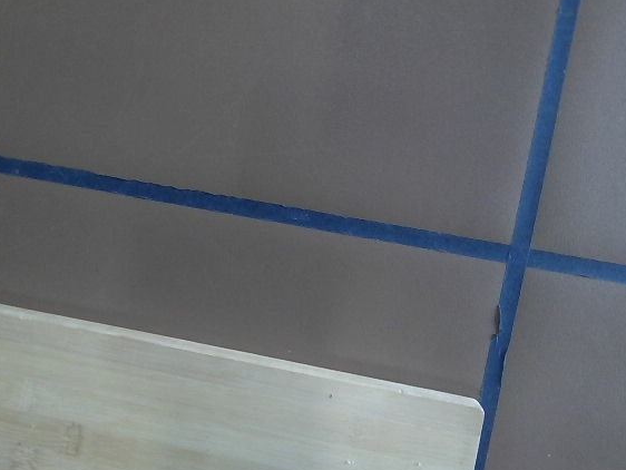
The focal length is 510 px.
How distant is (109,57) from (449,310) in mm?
239

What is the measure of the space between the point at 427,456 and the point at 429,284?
92 millimetres

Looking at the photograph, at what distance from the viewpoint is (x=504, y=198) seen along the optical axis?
0.921ft

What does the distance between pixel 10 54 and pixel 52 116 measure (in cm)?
4.4

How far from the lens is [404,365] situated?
286 millimetres

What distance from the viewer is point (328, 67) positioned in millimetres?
286

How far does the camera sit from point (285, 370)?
280mm

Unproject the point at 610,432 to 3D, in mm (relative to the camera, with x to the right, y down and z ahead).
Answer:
(164, 109, 280)

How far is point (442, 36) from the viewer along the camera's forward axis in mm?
281

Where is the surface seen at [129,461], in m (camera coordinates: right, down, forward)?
(-0.102, 0.126, 0.284)

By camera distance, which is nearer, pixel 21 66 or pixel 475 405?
pixel 475 405

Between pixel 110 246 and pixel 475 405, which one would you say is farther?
pixel 110 246

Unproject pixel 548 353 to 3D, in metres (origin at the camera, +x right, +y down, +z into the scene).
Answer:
(0.129, 0.065, 0.281)

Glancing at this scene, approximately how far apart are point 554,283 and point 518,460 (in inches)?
3.95

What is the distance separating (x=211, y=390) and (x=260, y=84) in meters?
0.172

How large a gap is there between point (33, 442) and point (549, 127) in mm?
334

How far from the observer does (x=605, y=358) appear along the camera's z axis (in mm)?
279

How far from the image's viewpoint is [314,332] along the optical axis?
0.950ft

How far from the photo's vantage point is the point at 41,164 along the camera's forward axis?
0.299m

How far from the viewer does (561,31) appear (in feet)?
0.907
